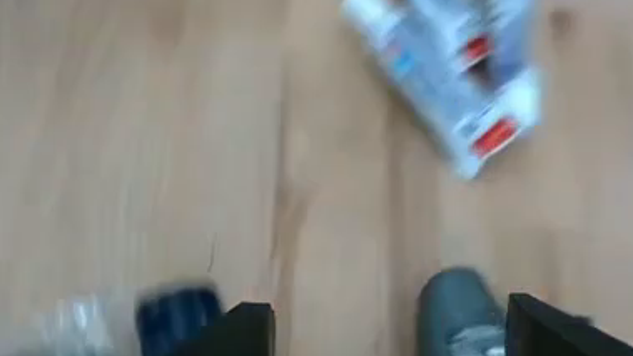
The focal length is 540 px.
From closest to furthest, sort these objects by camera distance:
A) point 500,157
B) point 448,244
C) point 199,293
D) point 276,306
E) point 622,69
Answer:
point 199,293, point 276,306, point 448,244, point 500,157, point 622,69

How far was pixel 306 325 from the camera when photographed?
0.670 feet

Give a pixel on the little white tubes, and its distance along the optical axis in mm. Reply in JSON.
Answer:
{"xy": [450, 54], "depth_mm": 260}

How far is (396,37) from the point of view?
252mm

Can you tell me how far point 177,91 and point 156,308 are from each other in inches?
4.04

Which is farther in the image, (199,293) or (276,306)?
(276,306)

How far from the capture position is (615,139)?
268 millimetres

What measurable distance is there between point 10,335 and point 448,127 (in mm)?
190

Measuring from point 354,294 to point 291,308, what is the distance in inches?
1.02

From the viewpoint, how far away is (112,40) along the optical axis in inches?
9.70

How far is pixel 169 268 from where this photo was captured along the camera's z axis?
20.6cm

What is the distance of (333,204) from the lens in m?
0.228

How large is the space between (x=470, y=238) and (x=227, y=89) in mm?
125

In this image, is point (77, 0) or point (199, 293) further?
point (77, 0)

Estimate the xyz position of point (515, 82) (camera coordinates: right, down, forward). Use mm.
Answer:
(91, -43, 247)

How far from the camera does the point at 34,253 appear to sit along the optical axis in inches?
7.94

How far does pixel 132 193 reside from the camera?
21.7 cm

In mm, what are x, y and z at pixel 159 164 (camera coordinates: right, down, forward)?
(-64, -5, 224)
